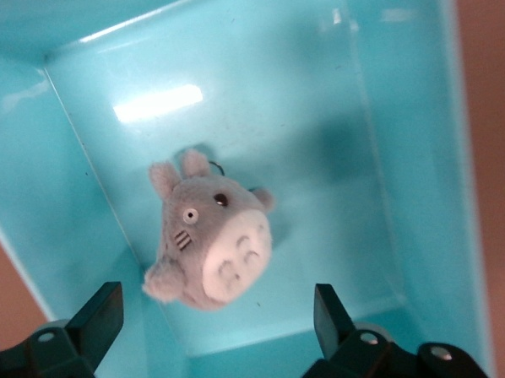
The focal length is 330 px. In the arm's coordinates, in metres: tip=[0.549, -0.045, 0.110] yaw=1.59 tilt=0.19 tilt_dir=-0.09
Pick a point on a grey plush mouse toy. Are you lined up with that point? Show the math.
Grey plush mouse toy: pixel (214, 251)
Where the gripper would land: (223, 260)
Gap right in the image ≈ -0.006 m
Gap up in the image ≈ 0.006 m
Image right, in the arm's axes = (cos(yaw), sin(yaw)) = (cos(1.59), sin(1.59)) = (-0.019, 1.000)
Image up, in the arm's axes = (-sin(yaw), cos(yaw)) = (-1.000, -0.019)
Move = gap right × image right + gap up × image up = -0.006 × (-0.019, 1.000) + 0.006 × (-1.000, -0.019) = (-0.006, -0.006) m
Goal = tip + move = (0.549, -0.045) + (-0.006, -0.006) = (0.543, -0.051) m
Length of the move = √((-0.006)² + (-0.006)²) = 0.008 m
Lined up (within 0.02 m)? 0.008 < 0.02, so yes
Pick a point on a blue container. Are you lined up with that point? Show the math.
Blue container: pixel (314, 82)
Where the gripper would land: (223, 260)
Gap right in the image ≈ 0.065 m
Gap up in the image ≈ 0.106 m
Image right, in the arm's axes = (cos(yaw), sin(yaw)) = (cos(1.59), sin(1.59)) = (-0.019, 1.000)
Image up, in the arm's axes = (-sin(yaw), cos(yaw)) = (-1.000, -0.019)
Move = gap right × image right + gap up × image up = 0.065 × (-0.019, 1.000) + 0.106 × (-1.000, -0.019) = (-0.107, 0.063) m
Goal = tip + move = (0.549, -0.045) + (-0.107, 0.063) = (0.442, 0.018) m
Length of the move = √((-0.107)² + 0.063²) = 0.124 m
Lined up (within 0.02 m)? 0.124 ≥ 0.02, so no
